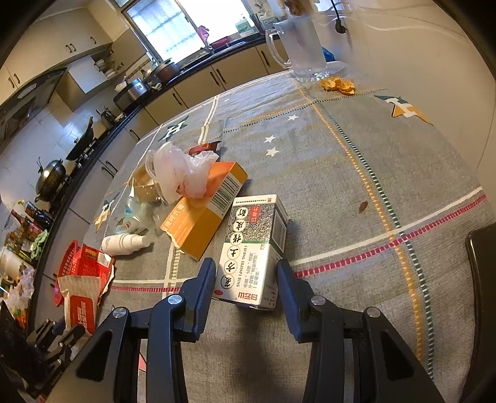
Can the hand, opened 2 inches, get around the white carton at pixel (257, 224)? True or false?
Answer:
true
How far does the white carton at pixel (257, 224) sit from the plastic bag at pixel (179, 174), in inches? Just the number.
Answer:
3.2
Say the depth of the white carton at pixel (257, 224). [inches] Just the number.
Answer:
4.9
